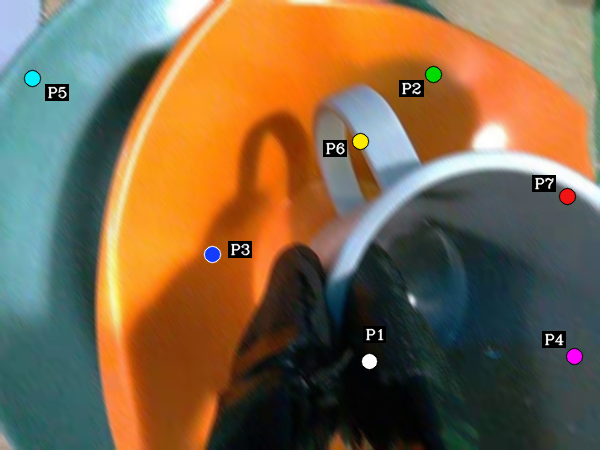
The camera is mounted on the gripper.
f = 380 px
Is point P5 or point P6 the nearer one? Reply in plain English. Between point P5 and point P6, the one more in the foreground is point P6.
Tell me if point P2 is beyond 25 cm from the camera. No
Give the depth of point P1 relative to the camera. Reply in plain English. Point P1 appears at a camera distance of 6 cm.
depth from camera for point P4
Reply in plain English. The depth of point P4 is 12 cm.
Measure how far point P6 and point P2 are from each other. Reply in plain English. The Euclidean distance from point P6 to point P2 measures 8 cm.
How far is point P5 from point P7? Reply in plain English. From point P5 to point P7 it is 16 cm.
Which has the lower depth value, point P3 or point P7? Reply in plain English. The nearer to the camera, of point P3 and point P7, is point P7.
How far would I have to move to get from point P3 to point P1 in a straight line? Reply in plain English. Point P1 lies at a distance from point P3 of about 9 cm.
